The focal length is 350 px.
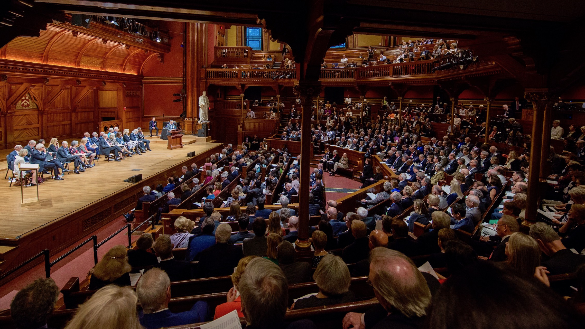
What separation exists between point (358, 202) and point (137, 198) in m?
5.85

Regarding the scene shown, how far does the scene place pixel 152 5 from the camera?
10.7 ft

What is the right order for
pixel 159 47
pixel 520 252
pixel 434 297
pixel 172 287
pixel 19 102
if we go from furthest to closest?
pixel 159 47 → pixel 19 102 → pixel 172 287 → pixel 520 252 → pixel 434 297

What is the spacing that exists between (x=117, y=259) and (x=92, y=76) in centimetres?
1396

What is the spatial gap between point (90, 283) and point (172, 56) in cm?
1813

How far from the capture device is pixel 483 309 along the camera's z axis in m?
0.67

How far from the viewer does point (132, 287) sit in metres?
2.77

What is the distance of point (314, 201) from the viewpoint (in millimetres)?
7133

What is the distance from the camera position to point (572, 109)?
9283mm

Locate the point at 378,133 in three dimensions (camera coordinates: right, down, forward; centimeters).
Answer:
(369, -135, 1502)

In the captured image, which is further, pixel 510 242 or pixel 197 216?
pixel 197 216

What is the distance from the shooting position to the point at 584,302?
173cm

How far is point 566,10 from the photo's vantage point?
3829mm

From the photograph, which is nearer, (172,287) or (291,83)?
(172,287)

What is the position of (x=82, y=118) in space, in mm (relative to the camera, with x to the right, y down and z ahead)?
(-10034, -2223, 16521)

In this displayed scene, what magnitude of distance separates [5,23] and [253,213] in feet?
13.1

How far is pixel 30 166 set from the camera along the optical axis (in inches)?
275

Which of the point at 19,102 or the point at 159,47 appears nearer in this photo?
the point at 19,102

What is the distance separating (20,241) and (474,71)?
37.0 feet

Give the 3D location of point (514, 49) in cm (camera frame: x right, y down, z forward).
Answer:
(282, -146, 442)

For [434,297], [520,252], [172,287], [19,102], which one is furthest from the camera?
[19,102]

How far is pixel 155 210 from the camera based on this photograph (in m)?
7.65

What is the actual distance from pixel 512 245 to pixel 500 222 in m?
1.37
